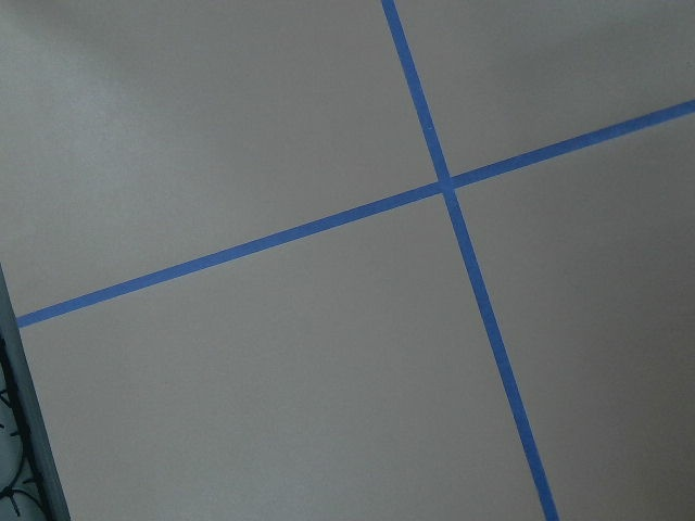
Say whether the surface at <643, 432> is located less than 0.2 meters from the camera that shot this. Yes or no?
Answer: no
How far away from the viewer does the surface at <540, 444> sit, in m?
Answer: 0.398 meters
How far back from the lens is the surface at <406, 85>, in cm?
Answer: 41.5 centimeters
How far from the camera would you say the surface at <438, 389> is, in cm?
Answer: 40.8 centimeters
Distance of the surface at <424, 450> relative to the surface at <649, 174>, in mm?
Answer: 281 millimeters
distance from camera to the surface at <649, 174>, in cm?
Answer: 39.1 centimeters
